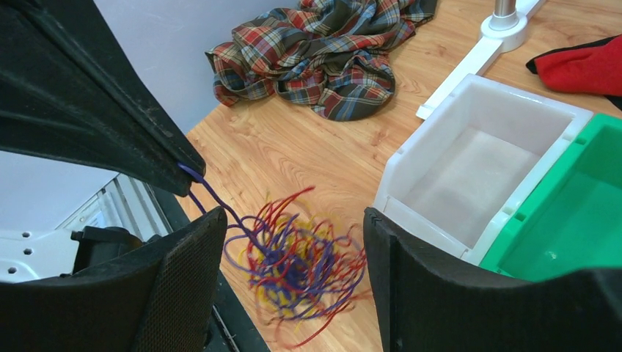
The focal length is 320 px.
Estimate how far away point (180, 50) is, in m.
0.568
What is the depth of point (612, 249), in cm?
28.4
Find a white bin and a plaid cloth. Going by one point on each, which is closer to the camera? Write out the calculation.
White bin: pixel (472, 163), depth ≈ 37.4 cm
Plaid cloth: pixel (307, 53), depth ≈ 49.0 cm
Depths: 37.4 < 49.0
Closer: white bin
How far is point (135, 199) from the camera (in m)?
0.568
